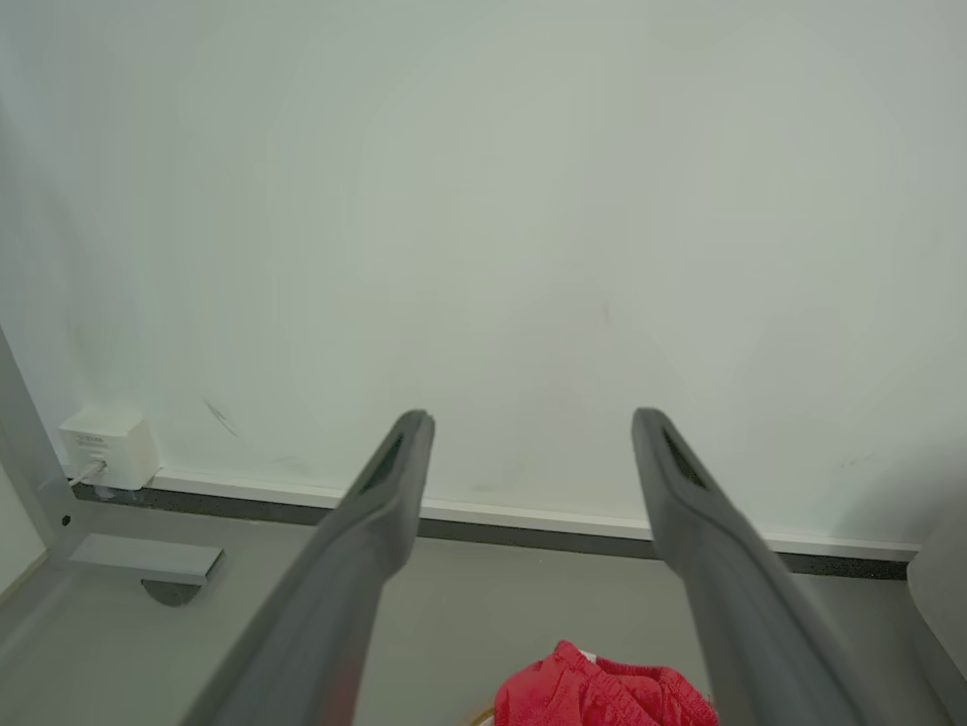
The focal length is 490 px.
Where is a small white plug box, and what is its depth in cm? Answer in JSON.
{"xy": [111, 445], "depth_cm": 59.5}
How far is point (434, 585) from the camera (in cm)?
64.7
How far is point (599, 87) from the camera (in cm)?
44.0
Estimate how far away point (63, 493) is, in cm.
51.8
